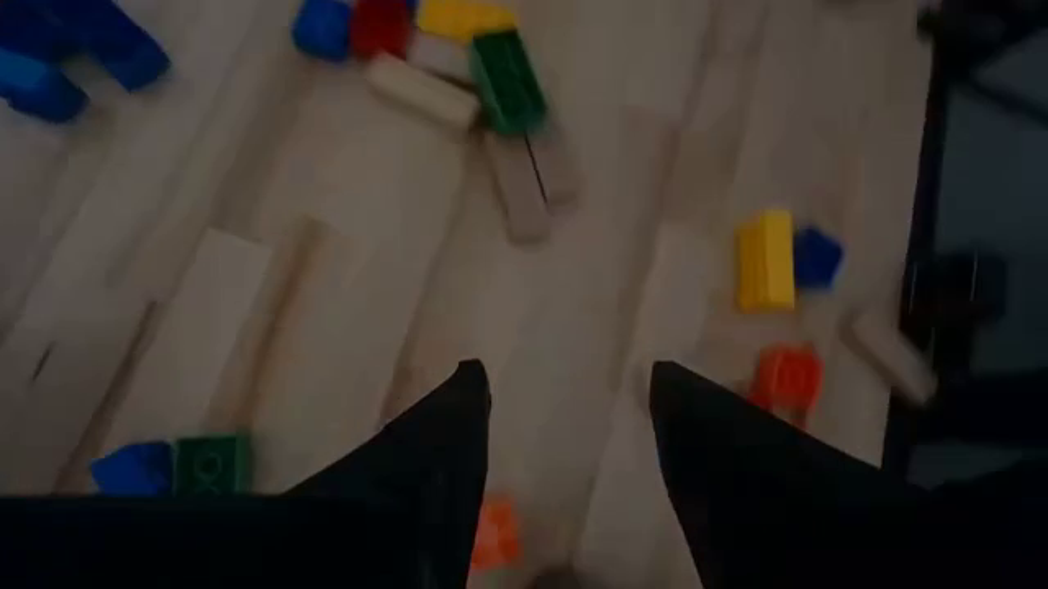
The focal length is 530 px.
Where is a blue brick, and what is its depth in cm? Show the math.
Position in the image: (315, 23)
Opposite edges: (293, 29), (349, 31)
Apparent size = sqrt((349 - 293)**2 + (31 - 29)**2) = 56 px
Real size ~ 3.4 cm
Distance from the camera = focal length * real size / apparent size = 530 * 3.4 / 56 = 32.2 cm
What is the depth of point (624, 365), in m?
0.347
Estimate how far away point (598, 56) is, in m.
0.386
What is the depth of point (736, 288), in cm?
37.0
